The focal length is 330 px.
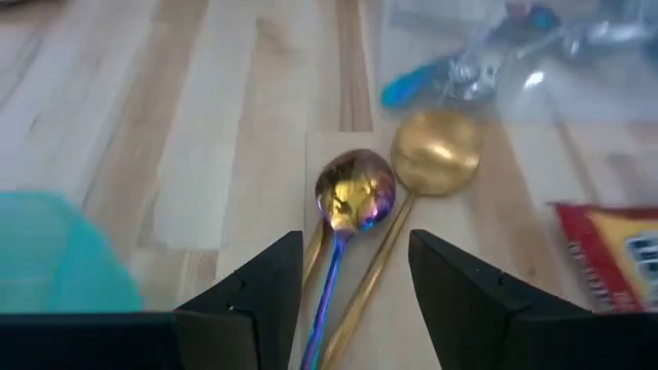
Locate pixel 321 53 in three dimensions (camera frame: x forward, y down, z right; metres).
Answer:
(0.260, -0.105, -0.008)

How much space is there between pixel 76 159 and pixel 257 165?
0.359ft

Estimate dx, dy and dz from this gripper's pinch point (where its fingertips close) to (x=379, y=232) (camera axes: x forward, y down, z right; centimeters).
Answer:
(7.3, 0.5, 1.7)

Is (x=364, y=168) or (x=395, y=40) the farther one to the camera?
(x=395, y=40)

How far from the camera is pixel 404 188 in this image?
0.197m

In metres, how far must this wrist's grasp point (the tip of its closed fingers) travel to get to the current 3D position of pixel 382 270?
0.068

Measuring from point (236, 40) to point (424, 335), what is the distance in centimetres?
24.7

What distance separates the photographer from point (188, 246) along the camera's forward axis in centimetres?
17.4

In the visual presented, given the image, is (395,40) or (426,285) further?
(395,40)

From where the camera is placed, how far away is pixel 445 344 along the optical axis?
0.082 meters

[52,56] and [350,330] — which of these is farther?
[52,56]

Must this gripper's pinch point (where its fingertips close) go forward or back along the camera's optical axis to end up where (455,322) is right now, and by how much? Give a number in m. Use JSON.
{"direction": "back", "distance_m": 0.033}

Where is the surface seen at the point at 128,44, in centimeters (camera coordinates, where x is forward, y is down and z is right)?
(25.7, -11.2, -15.8)

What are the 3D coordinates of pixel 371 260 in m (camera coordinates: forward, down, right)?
(0.174, 0.038, 0.021)

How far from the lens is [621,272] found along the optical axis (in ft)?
0.475

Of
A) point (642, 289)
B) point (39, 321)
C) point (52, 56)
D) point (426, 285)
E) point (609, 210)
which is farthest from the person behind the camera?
point (52, 56)

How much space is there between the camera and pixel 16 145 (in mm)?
203

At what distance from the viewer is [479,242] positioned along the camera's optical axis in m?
0.182

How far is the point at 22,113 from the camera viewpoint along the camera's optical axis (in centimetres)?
21.6

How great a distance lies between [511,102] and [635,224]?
0.118m

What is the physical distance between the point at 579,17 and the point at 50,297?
41.2 cm

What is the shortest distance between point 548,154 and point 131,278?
0.256 metres

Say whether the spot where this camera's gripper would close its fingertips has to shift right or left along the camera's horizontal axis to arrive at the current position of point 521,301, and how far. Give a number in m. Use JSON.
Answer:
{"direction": "right", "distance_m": 0.026}

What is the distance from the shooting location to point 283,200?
0.625 feet

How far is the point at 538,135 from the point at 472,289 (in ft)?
0.654

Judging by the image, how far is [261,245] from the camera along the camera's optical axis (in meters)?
0.176

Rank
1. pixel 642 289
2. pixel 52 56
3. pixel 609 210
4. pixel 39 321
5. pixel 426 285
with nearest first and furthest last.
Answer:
pixel 39 321 < pixel 426 285 < pixel 642 289 < pixel 609 210 < pixel 52 56
